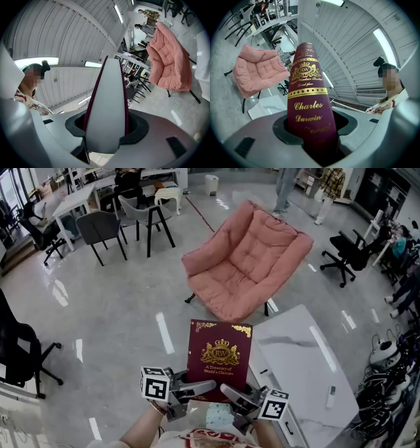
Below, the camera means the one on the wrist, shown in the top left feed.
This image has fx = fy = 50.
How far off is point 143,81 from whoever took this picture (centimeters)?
138cm
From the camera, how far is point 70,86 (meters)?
2.13m
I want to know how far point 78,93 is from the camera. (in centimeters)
291cm
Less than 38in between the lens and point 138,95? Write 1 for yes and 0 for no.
0
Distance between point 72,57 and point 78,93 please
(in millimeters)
2173mm
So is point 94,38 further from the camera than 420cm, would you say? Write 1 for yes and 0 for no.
0
